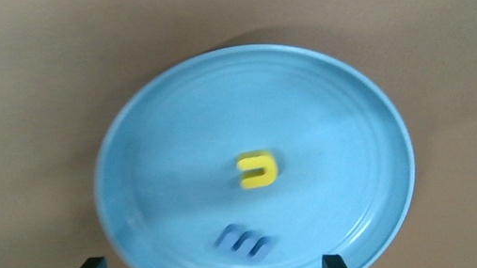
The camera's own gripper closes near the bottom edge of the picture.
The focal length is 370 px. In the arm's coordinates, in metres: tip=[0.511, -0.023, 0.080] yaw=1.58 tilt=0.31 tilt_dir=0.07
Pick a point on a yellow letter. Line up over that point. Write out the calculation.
Yellow letter: pixel (257, 169)
Going straight down, the gripper lands at: (219, 165)
Offset right in the image ≈ 0.025 m
Offset up in the image ≈ -0.002 m
Image right, in the arm's axes = (cos(yaw), sin(yaw)) = (cos(1.58), sin(1.58)) = (-0.009, 1.000)
Image up, in the arm's axes = (-sin(yaw), cos(yaw)) = (-1.000, -0.009)
Move = offset right × image right + offset up × image up = 0.025 × (-0.009, 1.000) + (-0.002) × (-1.000, -0.009) = (0.002, 0.025) m
Target = tip + move = (0.511, -0.023) + (0.002, 0.025) = (0.513, 0.002) m
Distance to move = √(0.002² + 0.025²) = 0.025 m
Lined up to begin with (within 0.02 m)? 0.025 ≥ 0.02, so no
